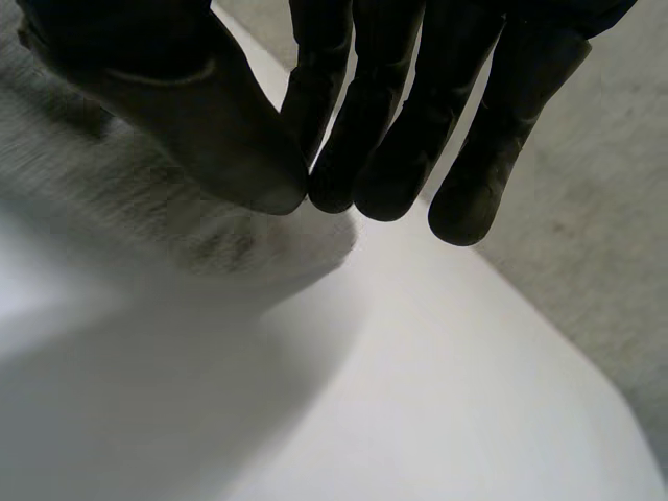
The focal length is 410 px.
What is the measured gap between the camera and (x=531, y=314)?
0.575 m

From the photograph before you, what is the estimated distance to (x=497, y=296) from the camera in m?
0.515

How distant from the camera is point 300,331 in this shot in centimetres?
21.4

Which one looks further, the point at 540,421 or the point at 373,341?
the point at 540,421

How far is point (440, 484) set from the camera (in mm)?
200

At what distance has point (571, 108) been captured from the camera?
53.9 cm

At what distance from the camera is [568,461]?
31.0 centimetres

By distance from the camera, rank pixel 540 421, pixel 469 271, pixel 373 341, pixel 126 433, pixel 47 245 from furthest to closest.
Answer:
pixel 469 271
pixel 540 421
pixel 373 341
pixel 47 245
pixel 126 433

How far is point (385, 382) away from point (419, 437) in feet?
0.107

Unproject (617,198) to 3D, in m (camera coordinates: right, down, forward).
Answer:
(0.382, -0.064, 0.542)

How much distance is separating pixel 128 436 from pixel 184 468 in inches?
0.79

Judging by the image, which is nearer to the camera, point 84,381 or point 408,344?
point 84,381

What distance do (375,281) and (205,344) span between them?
172 millimetres

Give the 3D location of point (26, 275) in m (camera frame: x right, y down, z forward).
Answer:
(-0.106, 0.010, 0.142)

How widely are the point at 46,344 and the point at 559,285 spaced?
628 mm

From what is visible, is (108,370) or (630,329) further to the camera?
(630,329)

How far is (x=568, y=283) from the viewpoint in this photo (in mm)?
588

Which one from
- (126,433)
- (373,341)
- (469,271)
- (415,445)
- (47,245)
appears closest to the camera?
(126,433)

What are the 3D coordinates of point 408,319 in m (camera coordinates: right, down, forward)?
(0.058, 0.054, 0.305)

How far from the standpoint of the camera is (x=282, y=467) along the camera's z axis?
15.3 centimetres

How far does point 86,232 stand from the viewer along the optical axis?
0.172 m

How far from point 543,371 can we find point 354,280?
264mm

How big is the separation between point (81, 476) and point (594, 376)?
63.1 centimetres
